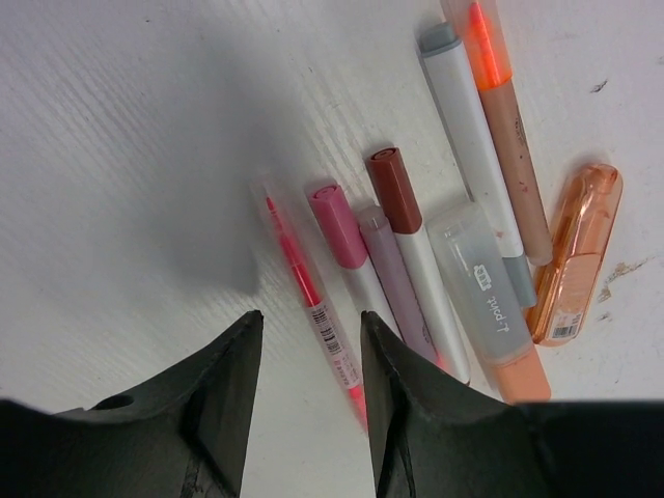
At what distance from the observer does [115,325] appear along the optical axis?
151 millimetres

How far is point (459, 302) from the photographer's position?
17.0cm

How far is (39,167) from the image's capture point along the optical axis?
0.12 m

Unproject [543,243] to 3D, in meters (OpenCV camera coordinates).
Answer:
(0.085, -0.004, 0.167)

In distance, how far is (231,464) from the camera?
0.10 m

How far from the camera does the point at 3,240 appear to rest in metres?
0.13

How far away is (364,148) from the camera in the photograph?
14.2 centimetres

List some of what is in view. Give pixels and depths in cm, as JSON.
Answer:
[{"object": "pink-capped pen", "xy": [337, 222], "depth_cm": 14.5}, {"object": "dark-red-capped pen", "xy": [394, 191], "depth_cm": 14.3}, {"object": "thin red pen", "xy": [302, 272], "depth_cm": 15.1}, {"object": "orange highlighter", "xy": [498, 84], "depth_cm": 13.3}, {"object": "frosted-capped orange marker", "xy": [487, 301], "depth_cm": 16.7}, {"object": "loose orange cap", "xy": [576, 254], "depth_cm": 16.7}]

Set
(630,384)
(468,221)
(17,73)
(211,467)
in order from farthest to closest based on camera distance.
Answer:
(630,384)
(468,221)
(17,73)
(211,467)

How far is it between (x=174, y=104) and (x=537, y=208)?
0.450 feet

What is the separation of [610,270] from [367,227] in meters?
0.13

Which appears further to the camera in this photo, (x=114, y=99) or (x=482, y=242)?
(x=482, y=242)

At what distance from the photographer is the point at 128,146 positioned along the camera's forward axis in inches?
4.97

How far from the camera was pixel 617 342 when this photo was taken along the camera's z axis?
21.8 cm

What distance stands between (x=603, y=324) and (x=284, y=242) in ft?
0.57

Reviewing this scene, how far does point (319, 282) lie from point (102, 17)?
0.354ft

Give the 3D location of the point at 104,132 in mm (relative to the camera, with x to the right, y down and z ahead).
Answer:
(-72, -37, 123)

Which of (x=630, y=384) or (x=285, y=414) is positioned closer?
(x=285, y=414)
